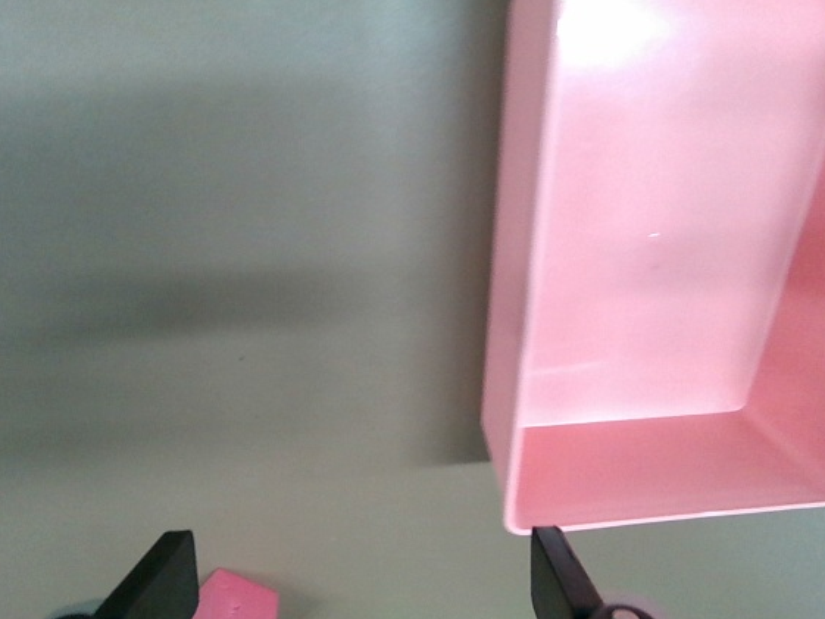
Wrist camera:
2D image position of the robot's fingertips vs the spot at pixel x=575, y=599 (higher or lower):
higher
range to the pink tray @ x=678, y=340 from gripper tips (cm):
34.7
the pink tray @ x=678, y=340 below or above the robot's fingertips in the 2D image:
above
